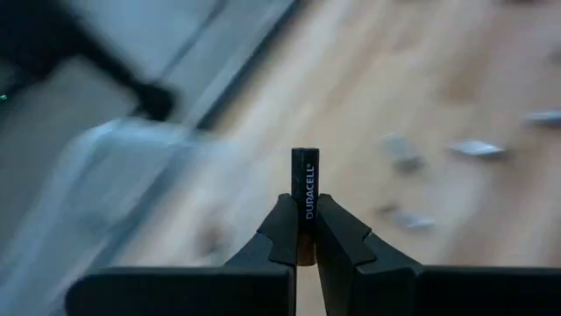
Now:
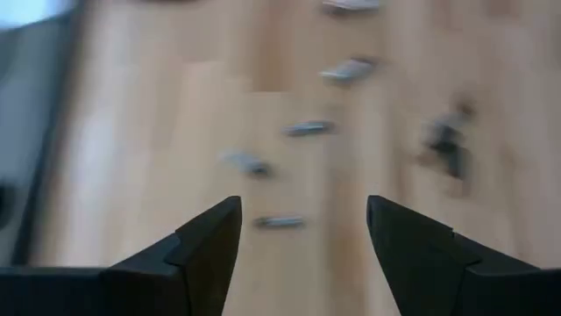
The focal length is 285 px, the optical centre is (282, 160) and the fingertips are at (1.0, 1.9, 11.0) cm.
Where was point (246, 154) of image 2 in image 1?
[405, 146]
